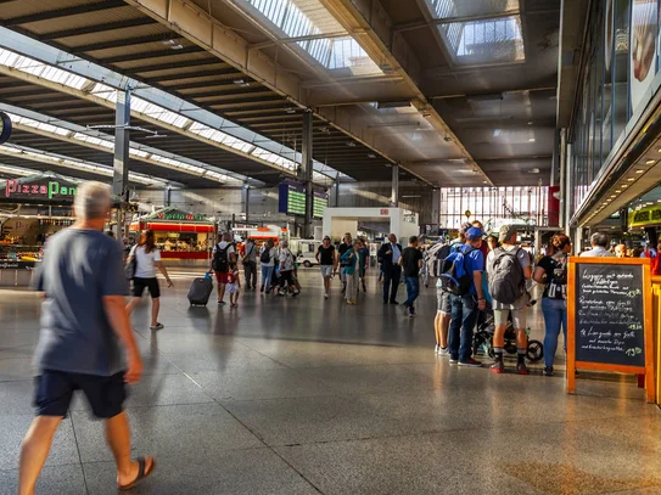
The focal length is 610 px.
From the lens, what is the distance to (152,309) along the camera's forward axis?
9.24m

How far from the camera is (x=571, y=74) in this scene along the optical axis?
49.0ft

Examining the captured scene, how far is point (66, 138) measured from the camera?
126ft

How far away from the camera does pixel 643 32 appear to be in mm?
5698

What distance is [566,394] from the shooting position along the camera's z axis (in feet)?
19.0

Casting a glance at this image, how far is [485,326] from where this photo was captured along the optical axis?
312 inches

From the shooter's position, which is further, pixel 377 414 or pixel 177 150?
pixel 177 150

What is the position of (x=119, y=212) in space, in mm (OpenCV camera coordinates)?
(-6575, -1102, 18894)

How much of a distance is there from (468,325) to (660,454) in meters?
3.14

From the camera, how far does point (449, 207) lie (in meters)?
70.6

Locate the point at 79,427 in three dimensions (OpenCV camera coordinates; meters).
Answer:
(-1.83, 1.32, 4.43)

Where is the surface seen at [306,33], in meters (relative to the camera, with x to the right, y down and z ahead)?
(-0.84, -7.35, 20.80)

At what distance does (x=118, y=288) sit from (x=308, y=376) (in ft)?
11.9

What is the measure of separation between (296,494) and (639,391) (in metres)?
4.13

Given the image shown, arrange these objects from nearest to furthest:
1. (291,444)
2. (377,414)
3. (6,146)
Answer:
(291,444)
(377,414)
(6,146)

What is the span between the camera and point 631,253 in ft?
49.8

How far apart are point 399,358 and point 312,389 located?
80.7 inches

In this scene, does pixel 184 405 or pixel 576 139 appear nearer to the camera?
pixel 184 405

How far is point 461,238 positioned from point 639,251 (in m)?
8.56

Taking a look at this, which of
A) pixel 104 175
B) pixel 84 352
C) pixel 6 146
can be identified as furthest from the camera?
pixel 104 175

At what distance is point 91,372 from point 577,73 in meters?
14.8

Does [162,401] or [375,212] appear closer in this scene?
[162,401]

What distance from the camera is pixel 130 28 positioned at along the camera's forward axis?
1987cm
